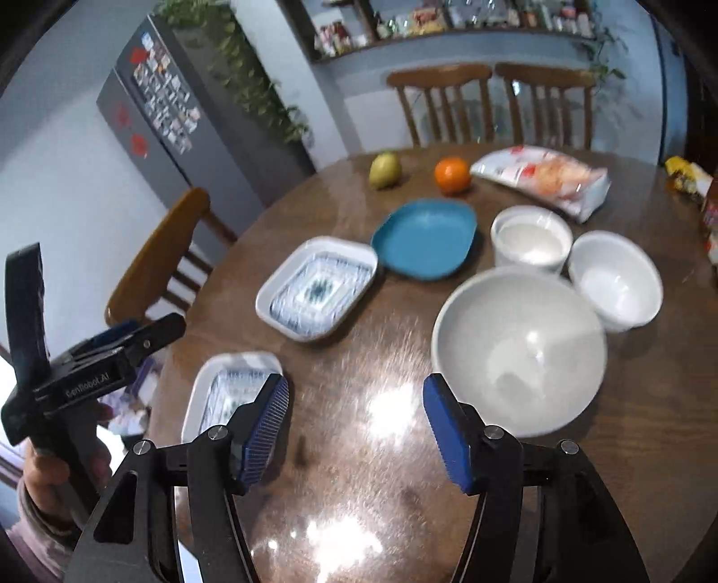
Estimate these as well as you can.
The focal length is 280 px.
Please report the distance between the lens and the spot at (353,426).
Approx. 24.2cm.
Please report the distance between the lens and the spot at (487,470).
Approx. 6.1cm.
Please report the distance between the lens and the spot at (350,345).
Approx. 30.0cm.
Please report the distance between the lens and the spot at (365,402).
Approx. 25.4cm.
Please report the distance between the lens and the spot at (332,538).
Approx. 17.9cm.
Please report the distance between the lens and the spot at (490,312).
Approx. 22.9cm.
